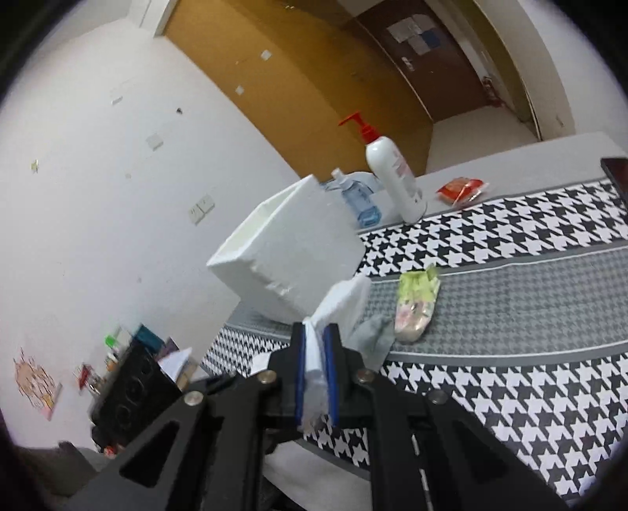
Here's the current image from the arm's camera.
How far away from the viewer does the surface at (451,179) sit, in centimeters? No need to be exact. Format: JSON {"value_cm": 38}
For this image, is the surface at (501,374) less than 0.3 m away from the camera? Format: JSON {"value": true}
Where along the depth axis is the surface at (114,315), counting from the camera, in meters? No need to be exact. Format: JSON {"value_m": 0.86}
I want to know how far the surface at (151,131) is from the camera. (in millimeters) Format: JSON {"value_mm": 1015}
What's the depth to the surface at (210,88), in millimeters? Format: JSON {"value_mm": 1262}
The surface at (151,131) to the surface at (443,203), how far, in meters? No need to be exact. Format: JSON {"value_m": 1.53}
